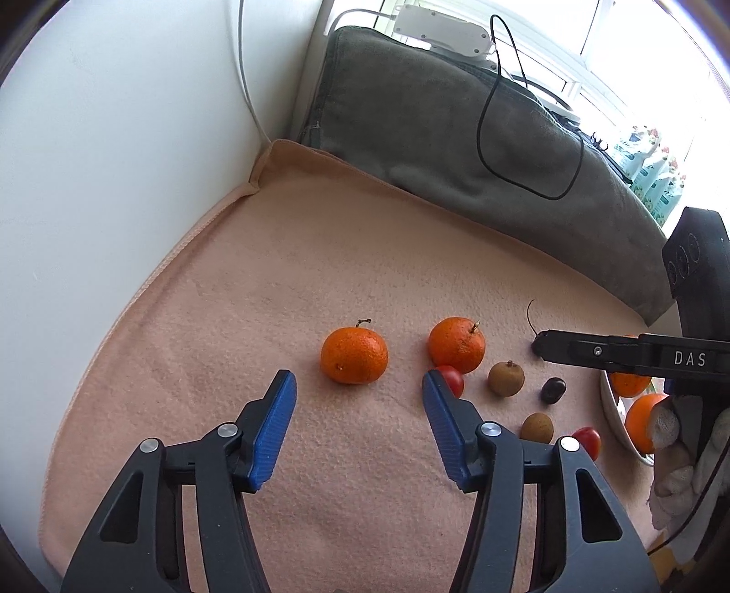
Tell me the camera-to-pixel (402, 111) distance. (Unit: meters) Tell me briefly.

Relative to the camera, pixel (402, 111) sits at a depth of 0.267 m.

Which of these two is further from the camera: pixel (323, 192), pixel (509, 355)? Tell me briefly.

As for pixel (323, 192) and pixel (509, 355), the farther away is pixel (323, 192).

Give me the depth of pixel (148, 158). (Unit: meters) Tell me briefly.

In camera coordinates, pixel (148, 158) has a depth of 0.109 m.

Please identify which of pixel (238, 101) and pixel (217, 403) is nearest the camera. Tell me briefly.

Checking pixel (238, 101) against pixel (217, 403), the one with less depth is pixel (217, 403).

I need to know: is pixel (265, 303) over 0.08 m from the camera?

yep

